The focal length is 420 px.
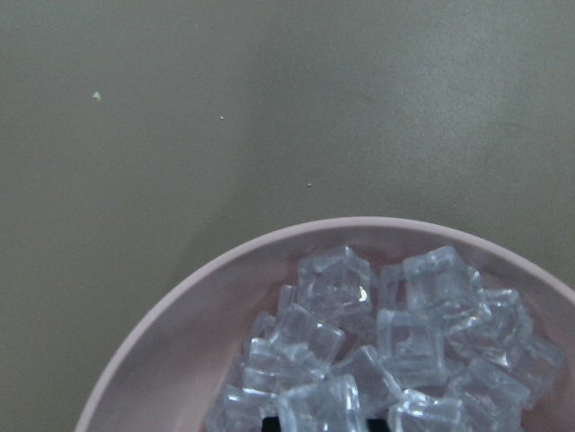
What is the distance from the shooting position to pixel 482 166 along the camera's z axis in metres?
0.24

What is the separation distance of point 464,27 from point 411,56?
39 mm

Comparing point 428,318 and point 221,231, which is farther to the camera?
point 221,231

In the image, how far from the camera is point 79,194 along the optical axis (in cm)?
25.7

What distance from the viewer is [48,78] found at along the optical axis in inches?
10.81

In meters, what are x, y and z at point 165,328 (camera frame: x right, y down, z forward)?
(-0.044, 0.041, 0.149)

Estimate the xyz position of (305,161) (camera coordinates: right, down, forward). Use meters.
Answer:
(0.010, -0.032, 0.252)

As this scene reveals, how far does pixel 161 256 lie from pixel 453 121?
0.19 m

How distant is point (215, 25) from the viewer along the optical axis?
27.5cm

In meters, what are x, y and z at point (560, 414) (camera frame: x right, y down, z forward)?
(0.110, 0.081, 0.168)

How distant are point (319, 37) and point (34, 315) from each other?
244 millimetres

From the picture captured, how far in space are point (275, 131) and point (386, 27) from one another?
3.92 inches

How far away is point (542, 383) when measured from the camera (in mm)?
156

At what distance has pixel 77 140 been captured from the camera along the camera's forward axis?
26.4cm

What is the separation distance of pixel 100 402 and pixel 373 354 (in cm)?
9.7

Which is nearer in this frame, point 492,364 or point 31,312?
point 492,364

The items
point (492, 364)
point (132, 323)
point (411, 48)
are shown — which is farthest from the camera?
point (411, 48)

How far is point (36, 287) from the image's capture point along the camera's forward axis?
0.811 feet

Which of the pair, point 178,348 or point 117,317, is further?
point 117,317

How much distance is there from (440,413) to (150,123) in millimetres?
224

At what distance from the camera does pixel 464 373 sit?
156mm

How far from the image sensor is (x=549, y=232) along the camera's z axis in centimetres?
23.5

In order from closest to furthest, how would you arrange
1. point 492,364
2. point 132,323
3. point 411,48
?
point 492,364 < point 132,323 < point 411,48
